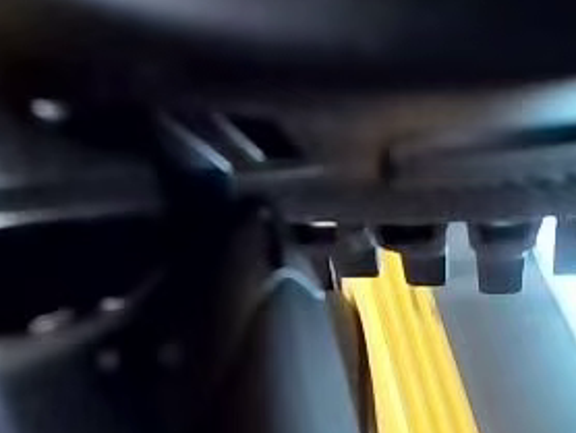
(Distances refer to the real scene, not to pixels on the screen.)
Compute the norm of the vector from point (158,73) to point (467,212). 3.3 centimeters
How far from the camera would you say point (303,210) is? 6.5 centimeters
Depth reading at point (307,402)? 6.1 centimeters
